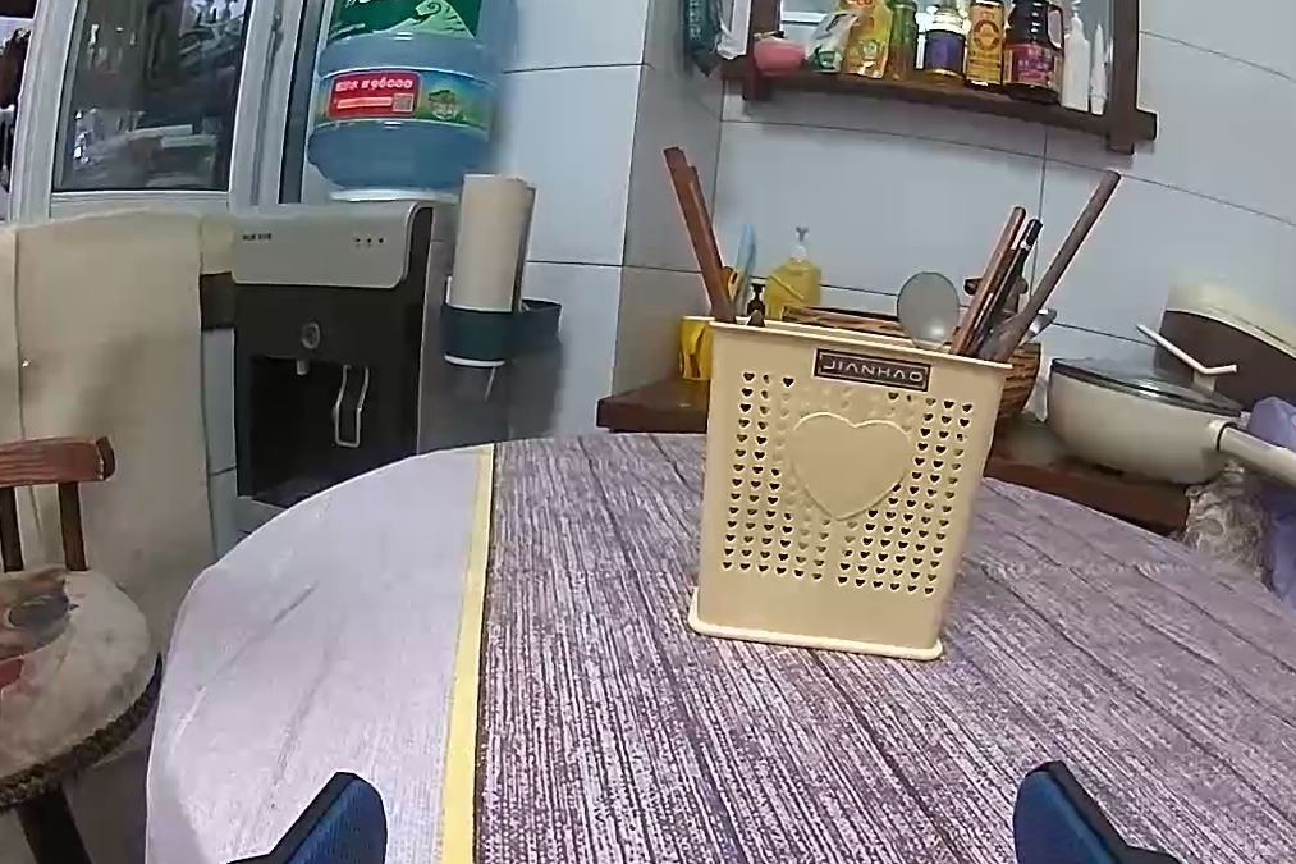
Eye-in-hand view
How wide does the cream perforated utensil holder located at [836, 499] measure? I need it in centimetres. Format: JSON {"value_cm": 12.9}
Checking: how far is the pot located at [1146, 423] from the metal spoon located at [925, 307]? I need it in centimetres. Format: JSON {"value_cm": 62.5}
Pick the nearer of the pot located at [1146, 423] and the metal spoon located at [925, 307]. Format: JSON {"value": "metal spoon"}
